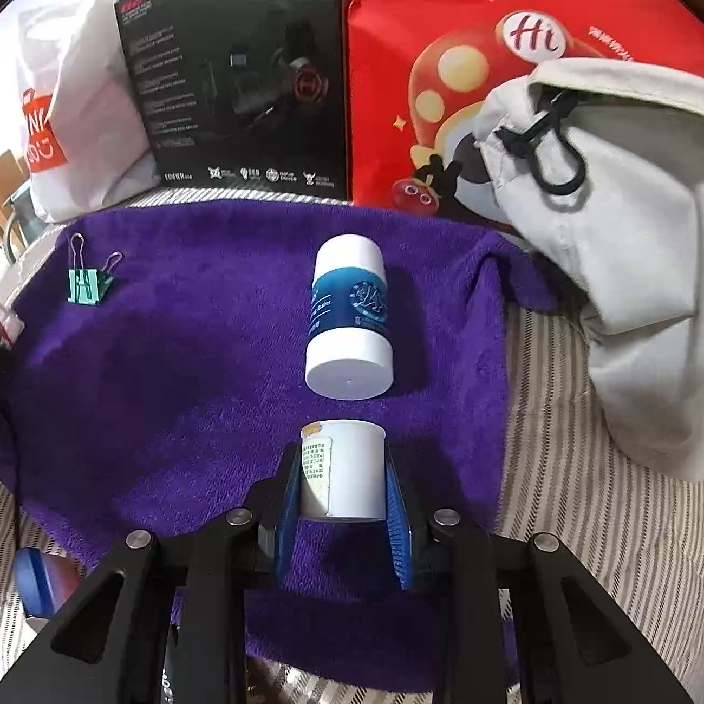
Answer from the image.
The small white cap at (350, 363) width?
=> About 0.033 m.
